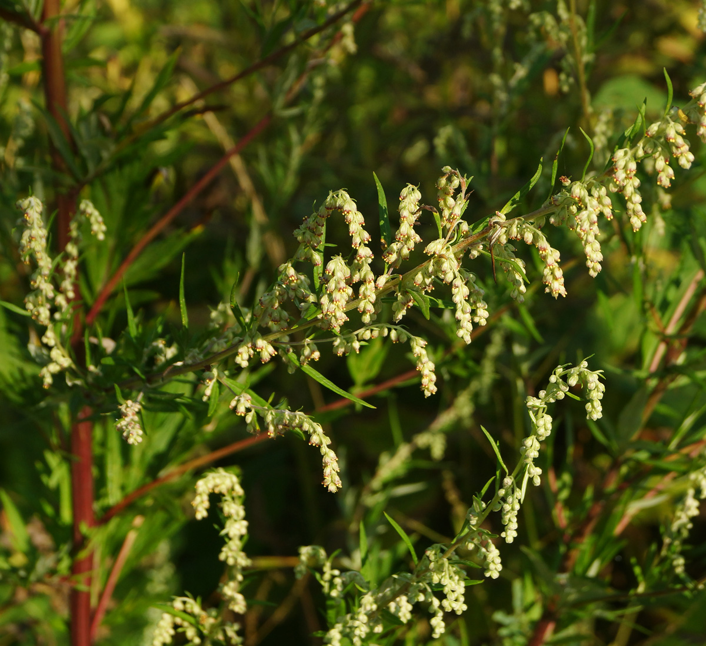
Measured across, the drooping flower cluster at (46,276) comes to 0.013 m.
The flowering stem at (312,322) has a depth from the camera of 0.275 m.
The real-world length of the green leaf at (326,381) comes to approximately 0.027 m.
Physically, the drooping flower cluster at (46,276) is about 0.056 m in length.
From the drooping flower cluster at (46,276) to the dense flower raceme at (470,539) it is 0.145 m.
